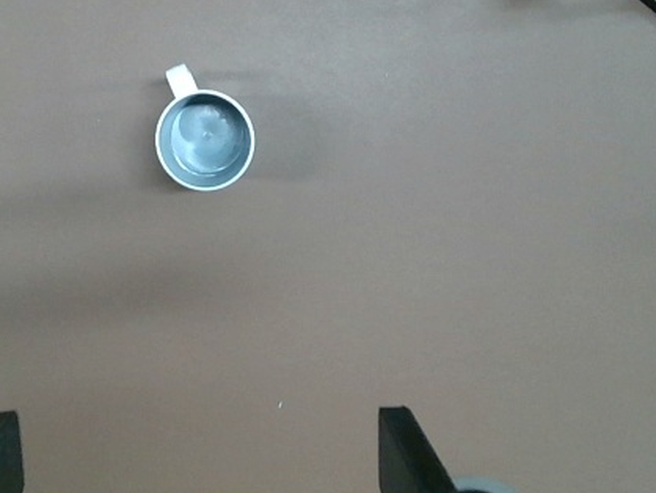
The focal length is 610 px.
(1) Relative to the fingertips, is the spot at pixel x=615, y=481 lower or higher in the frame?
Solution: lower
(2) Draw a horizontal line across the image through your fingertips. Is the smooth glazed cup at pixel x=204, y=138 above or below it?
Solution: above
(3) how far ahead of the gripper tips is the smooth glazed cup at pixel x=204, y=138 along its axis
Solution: about 42.8 centimetres
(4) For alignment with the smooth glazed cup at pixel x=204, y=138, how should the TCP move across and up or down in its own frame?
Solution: 2.1 centimetres left; 6.6 centimetres up
